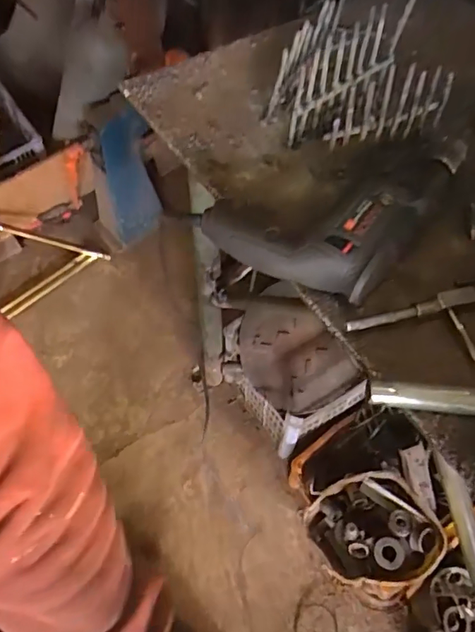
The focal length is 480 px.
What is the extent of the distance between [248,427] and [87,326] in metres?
0.577

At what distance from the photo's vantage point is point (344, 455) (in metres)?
1.101

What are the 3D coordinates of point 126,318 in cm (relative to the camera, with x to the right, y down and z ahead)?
(-33.4, 0.8, 146.3)

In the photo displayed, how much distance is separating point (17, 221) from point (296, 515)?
3.711 ft

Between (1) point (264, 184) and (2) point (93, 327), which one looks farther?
(2) point (93, 327)

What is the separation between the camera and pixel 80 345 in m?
1.409

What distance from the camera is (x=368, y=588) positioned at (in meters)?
1.043

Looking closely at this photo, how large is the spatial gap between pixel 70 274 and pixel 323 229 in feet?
4.074

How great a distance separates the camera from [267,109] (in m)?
0.577

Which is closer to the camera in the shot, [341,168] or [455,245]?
[455,245]

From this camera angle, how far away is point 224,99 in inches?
24.19

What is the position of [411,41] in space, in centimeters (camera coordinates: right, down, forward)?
(24.8, -39.2, 68.9)

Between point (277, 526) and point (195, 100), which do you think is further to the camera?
point (277, 526)

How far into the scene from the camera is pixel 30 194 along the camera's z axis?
1379mm

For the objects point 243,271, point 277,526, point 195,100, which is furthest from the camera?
point 277,526

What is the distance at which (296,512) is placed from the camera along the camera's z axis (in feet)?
3.859

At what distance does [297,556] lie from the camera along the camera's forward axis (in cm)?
111.6

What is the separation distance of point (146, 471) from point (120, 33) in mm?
1129

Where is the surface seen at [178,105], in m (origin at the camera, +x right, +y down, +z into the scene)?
(-0.071, -0.258, 0.597)

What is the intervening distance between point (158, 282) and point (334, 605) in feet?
3.217

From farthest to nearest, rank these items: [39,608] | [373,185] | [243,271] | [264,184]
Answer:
1. [243,271]
2. [264,184]
3. [373,185]
4. [39,608]

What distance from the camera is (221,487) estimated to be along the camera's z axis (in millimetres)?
1177

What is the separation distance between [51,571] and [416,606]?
1029 millimetres
